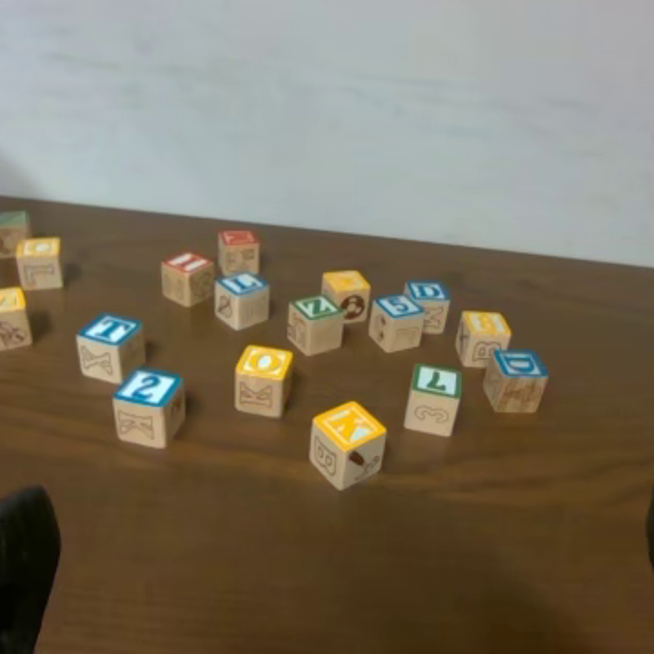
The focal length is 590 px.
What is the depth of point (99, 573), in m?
0.263
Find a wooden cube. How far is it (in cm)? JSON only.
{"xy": [149, 396], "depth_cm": 32.0}
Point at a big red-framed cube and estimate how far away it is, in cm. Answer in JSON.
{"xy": [186, 271], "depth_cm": 44.7}
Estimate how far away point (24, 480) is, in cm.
30.3
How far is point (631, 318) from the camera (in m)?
0.519
